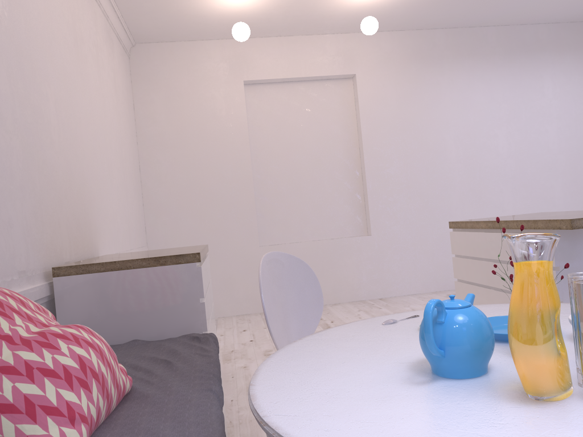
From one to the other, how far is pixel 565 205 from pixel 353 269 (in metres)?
2.60

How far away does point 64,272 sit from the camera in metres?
2.25

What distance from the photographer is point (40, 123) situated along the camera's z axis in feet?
7.88

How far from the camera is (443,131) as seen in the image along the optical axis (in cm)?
565

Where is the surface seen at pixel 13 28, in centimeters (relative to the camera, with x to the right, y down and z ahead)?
(-120, -82, 219)

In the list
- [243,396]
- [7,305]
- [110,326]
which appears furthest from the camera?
[243,396]

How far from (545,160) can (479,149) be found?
812mm

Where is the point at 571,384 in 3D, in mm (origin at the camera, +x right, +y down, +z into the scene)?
(448, 266, 808)

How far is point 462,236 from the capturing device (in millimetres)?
3091

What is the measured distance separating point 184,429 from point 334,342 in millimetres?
419

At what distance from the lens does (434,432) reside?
2.37 ft

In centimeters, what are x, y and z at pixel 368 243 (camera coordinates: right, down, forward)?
(84, 27, 552)

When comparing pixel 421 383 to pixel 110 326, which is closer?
pixel 421 383

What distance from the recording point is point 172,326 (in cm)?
231

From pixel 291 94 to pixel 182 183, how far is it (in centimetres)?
155

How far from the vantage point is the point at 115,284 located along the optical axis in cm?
228

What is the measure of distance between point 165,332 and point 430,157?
4.12 metres

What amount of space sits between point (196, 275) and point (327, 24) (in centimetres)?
376

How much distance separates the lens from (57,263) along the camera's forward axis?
96.9 inches

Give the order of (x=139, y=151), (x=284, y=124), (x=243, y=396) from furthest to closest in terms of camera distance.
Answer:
(x=284, y=124), (x=139, y=151), (x=243, y=396)

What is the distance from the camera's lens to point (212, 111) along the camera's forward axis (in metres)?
5.32

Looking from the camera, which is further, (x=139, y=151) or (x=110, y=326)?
(x=139, y=151)
